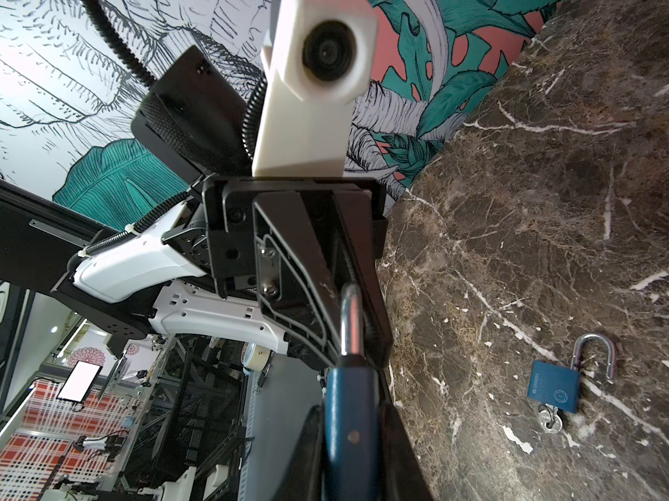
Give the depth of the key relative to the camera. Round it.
Around 24 centimetres.

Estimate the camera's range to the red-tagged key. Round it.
This image doesn't seem to have a red-tagged key in it.

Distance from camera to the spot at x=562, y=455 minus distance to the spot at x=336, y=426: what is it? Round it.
The gap is 17 centimetres.

